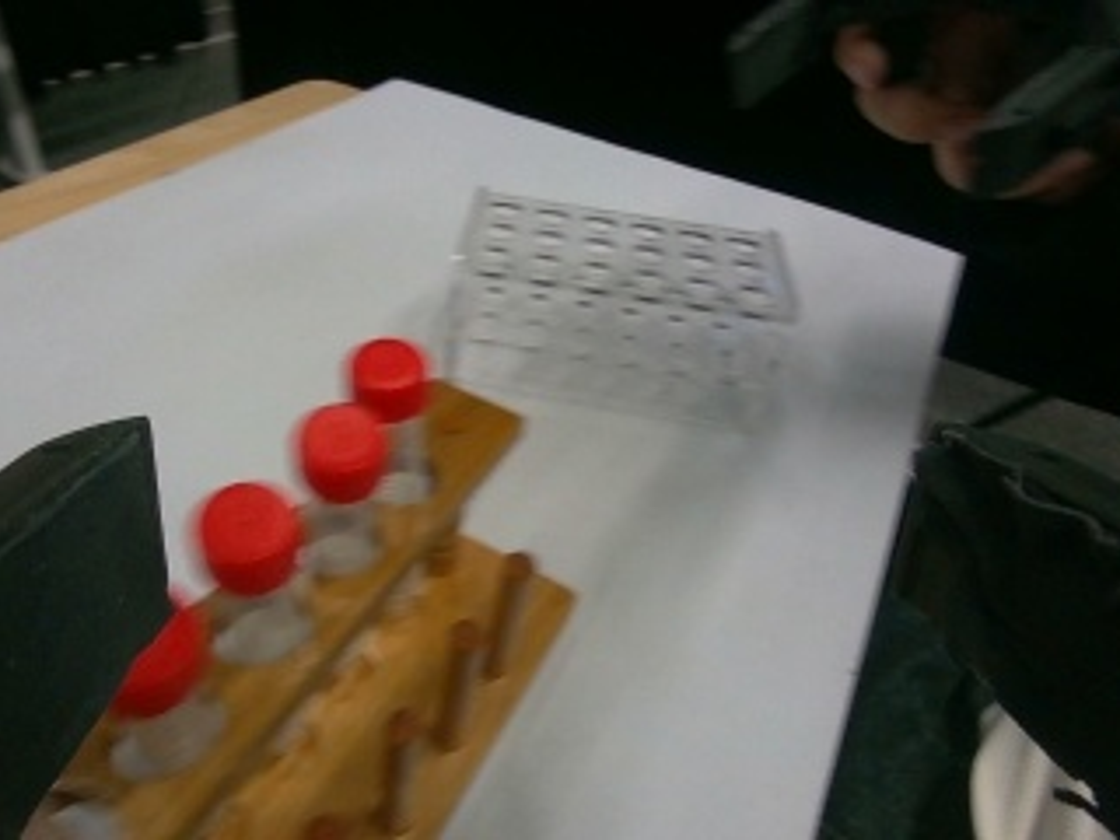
**Question:** Determine the physical width of the red screw cap located at (341,435).
**Answer:** about 2 centimeters

**Question:** Tell me the distance from the viewpoint to the red screw cap located at (341,435).
**Answer:** about 17 centimeters

